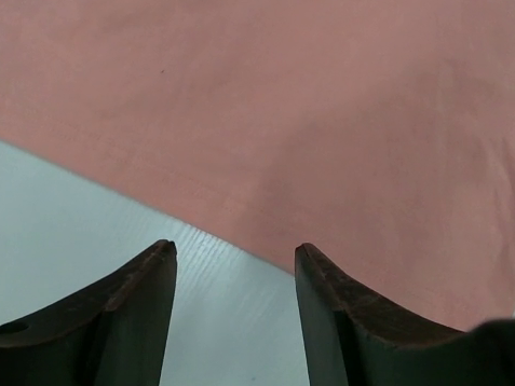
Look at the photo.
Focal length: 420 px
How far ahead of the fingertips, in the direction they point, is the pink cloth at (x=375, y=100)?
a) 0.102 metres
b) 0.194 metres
a

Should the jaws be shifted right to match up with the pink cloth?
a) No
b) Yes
b

